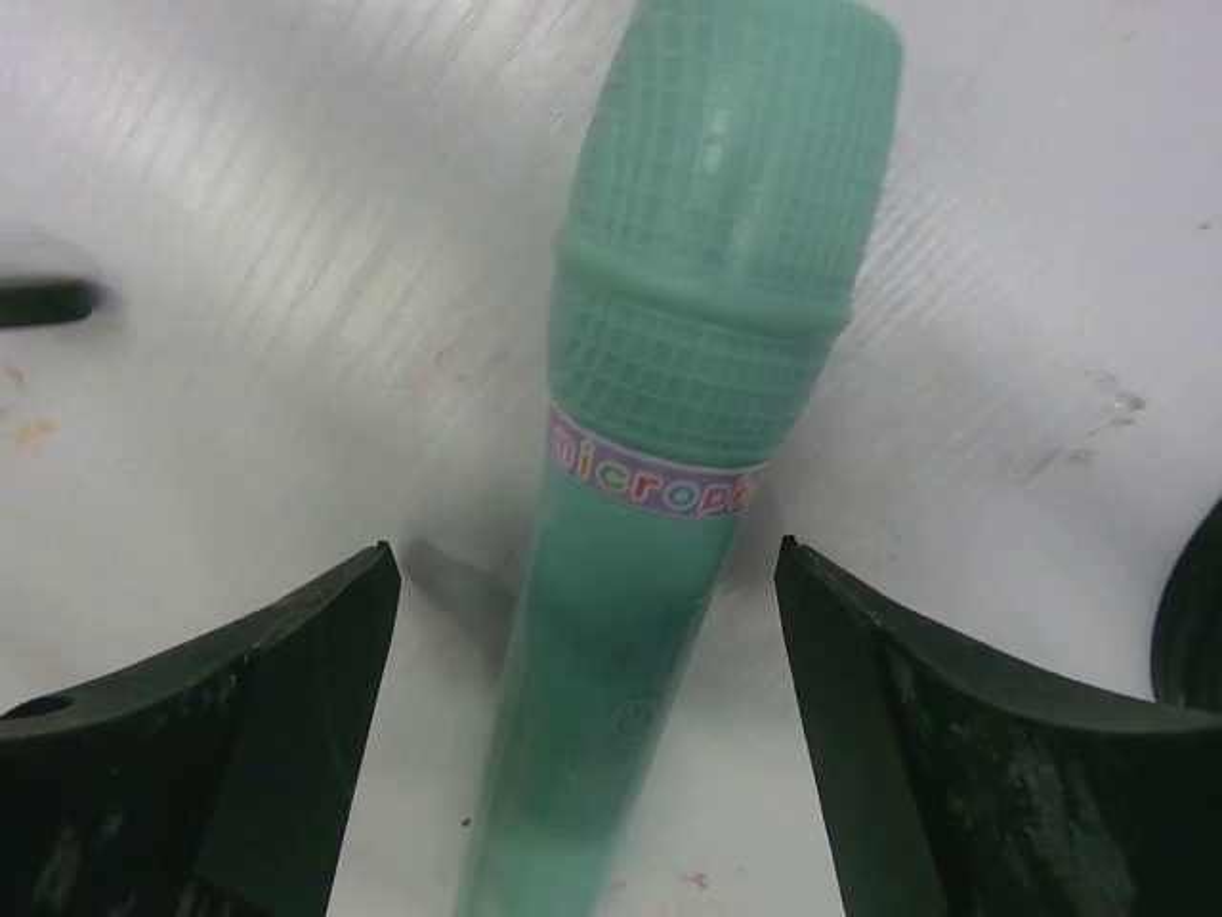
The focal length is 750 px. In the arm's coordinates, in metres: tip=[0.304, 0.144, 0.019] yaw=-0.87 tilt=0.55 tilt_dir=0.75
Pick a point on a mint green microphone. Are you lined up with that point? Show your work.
Mint green microphone: at (711, 243)
Spot straight below the gripper: (585, 561)
Error right in the image ≈ 0.020 m
Error up in the image ≈ 0.062 m
Image right, in the arm's axes = (cos(yaw), sin(yaw)) = (cos(-0.87), sin(-0.87)) = (0.645, -0.764)
Image up, in the arm's axes = (-sin(yaw), cos(yaw)) = (0.764, 0.645)
Move = error right × image right + error up × image up = 0.020 × (0.645, -0.764) + 0.062 × (0.764, 0.645) = (0.060, 0.025) m
New position = tip + move = (0.304, 0.144) + (0.060, 0.025) = (0.364, 0.169) m
Distance to move = √(0.060² + 0.025²) = 0.065 m
Lined up (within 0.02 m)? 0.065 ≥ 0.02, so no
